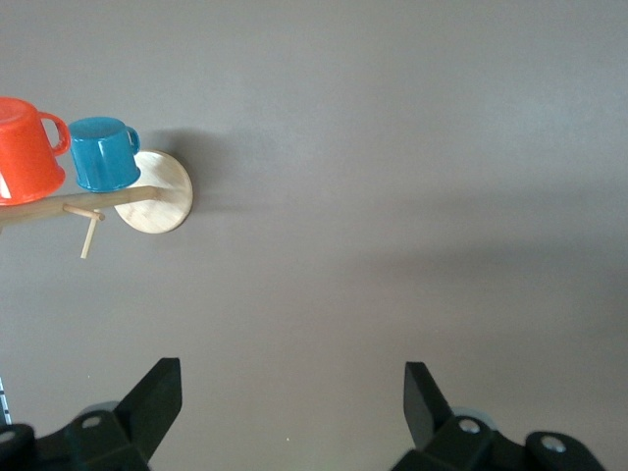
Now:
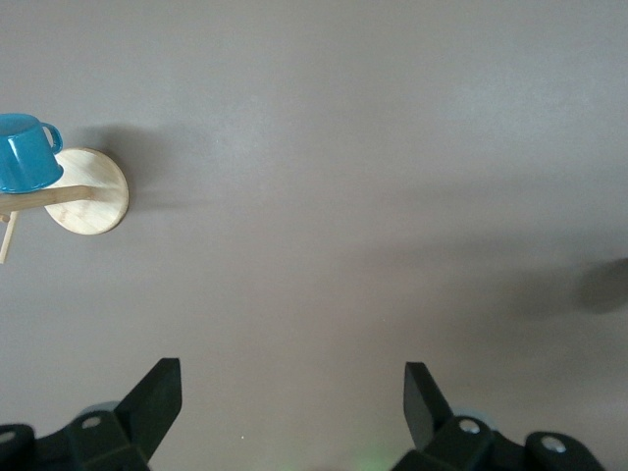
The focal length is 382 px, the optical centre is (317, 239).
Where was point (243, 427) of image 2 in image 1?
[289, 429]
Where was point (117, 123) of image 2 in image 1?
[186, 127]
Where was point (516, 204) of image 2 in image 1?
[580, 220]
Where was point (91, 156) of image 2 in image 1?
[160, 158]
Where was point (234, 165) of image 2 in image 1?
[296, 171]
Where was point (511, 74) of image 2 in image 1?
[583, 87]
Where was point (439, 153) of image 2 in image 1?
[502, 166]
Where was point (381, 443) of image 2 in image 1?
hidden
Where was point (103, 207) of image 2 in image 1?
[168, 207]
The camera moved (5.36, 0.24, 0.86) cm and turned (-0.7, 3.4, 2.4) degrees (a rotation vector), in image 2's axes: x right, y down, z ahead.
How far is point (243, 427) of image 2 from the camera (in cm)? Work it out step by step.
Same point in image 1: (289, 429)
Lens distortion: small
Corrected for the turn = (289, 429) rotated by (0.7, -3.4, -2.4) degrees = (274, 426)
Disparity in x = 274 - 243 = 31 px
Pixels from centre = 274 - 317 = -43 px
Depth = (focal length * move right - pixels from centre * move ahead) / disparity = (382 * 5.36 - (-43) * 0.86) / 31 = (2047.52 - (-36.98)) / 31 = 2084.5 / 31 = 67.2 cm
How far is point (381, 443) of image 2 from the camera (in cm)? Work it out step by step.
Same point in image 1: hidden, so can't triangulate
Depth ~ 66.5 cm
